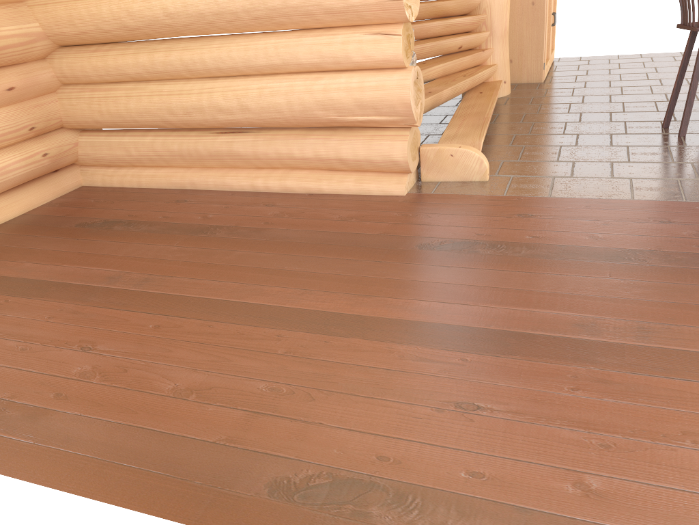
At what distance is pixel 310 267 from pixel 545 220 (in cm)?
150

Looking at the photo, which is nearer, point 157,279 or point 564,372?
point 564,372

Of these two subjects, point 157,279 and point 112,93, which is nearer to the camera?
point 157,279

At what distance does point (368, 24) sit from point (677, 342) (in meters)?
2.84

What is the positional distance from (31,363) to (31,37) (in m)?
3.16

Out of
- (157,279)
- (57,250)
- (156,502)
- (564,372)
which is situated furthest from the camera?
(57,250)

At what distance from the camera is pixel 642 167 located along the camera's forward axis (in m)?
4.49

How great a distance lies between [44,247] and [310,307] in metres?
2.26

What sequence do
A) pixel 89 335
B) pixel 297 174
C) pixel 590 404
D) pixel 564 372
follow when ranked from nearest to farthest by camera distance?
pixel 590 404, pixel 564 372, pixel 89 335, pixel 297 174

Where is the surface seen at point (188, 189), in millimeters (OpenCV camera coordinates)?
(-1361, -618, 5102)

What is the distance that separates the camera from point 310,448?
217 centimetres

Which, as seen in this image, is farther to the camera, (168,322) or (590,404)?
(168,322)

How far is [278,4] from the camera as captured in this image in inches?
162

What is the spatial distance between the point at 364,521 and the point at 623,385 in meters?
1.14

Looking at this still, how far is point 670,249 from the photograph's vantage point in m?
3.27

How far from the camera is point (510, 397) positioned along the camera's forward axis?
2310mm

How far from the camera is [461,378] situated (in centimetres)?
245

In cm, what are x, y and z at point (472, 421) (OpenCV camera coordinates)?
(45, 58, 221)

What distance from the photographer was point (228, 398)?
248 centimetres

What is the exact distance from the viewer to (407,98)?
13.4 ft

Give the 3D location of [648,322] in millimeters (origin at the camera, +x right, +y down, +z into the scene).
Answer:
(1318, 266, 2666)

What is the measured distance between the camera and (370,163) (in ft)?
14.6

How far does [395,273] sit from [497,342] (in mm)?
839
